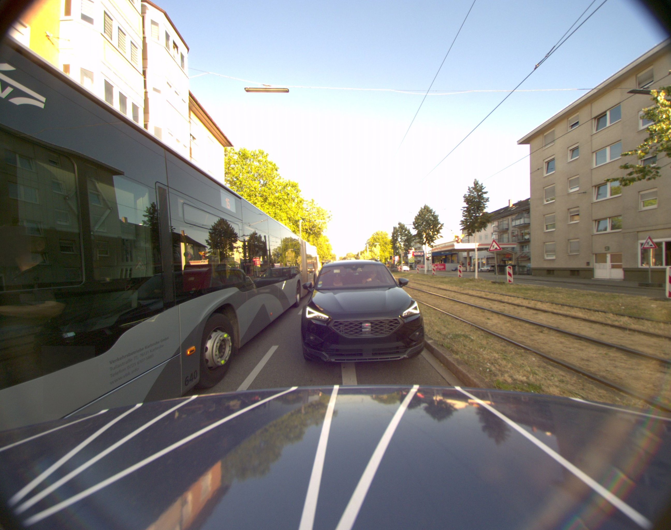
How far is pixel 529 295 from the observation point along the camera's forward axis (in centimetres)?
1107

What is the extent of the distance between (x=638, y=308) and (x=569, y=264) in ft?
56.5

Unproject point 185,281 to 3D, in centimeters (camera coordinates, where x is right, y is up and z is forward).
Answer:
(-195, -17, 304)

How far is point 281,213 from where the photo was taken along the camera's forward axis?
30338mm

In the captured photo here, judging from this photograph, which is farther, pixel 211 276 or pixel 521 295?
pixel 521 295

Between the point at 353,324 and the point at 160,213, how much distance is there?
2355mm

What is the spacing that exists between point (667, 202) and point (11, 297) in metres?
26.4

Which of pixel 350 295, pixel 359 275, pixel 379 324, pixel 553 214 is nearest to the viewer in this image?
pixel 379 324

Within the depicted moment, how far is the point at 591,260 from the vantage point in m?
19.0

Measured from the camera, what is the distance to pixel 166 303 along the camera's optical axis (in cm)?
226

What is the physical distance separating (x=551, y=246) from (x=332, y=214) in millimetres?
35475

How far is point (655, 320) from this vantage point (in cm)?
614

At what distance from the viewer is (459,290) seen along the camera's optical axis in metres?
13.9

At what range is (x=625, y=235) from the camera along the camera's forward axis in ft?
54.9

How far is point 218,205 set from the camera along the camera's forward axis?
11.2ft

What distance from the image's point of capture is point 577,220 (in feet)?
67.4

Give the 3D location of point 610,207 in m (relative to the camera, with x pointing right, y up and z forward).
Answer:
(20.53, 4.53, 17.66)

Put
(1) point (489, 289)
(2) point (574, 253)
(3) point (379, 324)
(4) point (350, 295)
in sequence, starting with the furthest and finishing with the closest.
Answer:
(2) point (574, 253) → (1) point (489, 289) → (4) point (350, 295) → (3) point (379, 324)

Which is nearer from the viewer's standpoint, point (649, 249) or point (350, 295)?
point (350, 295)

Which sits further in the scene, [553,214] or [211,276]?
[553,214]

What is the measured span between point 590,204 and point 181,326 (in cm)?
2817

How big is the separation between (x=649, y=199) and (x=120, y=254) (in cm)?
2651

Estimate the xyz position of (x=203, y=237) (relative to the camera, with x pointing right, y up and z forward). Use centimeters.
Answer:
(-332, 75, 589)
